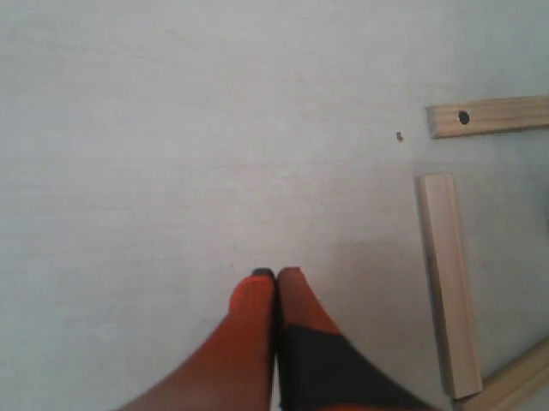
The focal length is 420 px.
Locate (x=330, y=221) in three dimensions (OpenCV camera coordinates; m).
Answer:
(0.028, 0.017, 0.201)

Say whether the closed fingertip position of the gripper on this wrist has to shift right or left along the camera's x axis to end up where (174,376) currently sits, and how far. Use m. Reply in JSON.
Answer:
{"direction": "left", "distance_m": 0.017}

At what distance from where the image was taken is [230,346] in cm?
7.7

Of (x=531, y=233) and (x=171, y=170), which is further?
(x=531, y=233)

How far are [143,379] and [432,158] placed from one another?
173mm

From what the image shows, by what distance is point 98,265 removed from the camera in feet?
0.539

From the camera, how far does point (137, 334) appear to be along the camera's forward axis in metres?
0.166

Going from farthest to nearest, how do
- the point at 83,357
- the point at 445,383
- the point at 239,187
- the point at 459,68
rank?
the point at 459,68 → the point at 445,383 → the point at 239,187 → the point at 83,357

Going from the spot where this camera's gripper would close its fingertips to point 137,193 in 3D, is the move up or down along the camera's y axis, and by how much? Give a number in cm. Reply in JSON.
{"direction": "up", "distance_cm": 2.9}

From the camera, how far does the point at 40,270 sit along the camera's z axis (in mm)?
158

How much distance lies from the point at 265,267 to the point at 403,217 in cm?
7.8

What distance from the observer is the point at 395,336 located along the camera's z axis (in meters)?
0.206

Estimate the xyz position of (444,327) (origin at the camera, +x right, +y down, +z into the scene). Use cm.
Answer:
(8.6, 7.0, 21.2)

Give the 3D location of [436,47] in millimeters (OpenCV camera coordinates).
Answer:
(91, -77, 236)

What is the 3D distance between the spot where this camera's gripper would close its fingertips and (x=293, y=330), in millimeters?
36

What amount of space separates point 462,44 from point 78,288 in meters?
0.233

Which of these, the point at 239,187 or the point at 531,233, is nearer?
the point at 239,187

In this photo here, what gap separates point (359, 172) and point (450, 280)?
71mm

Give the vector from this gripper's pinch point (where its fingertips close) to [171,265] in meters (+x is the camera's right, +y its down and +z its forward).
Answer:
(-0.043, 0.000, 0.054)

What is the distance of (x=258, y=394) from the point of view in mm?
62

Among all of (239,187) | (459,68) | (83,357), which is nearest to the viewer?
(83,357)

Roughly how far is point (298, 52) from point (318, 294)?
116 millimetres

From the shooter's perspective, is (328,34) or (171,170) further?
(328,34)

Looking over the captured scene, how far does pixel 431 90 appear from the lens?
23.1cm

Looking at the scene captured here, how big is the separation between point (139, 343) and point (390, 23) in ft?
0.650

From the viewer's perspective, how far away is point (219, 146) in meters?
0.186

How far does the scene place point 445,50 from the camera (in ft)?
0.782
